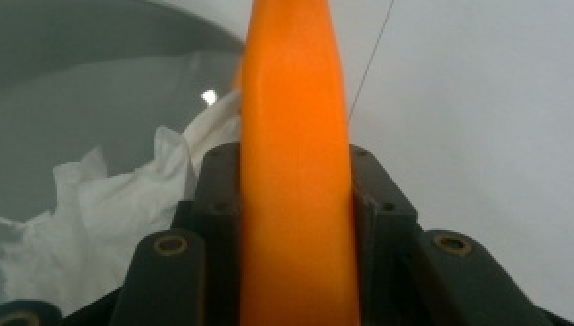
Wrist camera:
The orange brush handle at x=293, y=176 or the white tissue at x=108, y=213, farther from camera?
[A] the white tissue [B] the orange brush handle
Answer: A
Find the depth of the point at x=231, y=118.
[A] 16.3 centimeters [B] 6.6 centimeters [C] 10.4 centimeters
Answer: A
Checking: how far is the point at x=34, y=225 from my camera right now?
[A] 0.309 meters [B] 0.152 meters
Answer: B
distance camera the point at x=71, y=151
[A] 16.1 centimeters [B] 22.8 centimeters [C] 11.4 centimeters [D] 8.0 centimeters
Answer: A
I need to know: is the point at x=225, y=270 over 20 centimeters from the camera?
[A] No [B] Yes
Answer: A
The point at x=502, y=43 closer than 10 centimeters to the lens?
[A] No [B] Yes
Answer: A
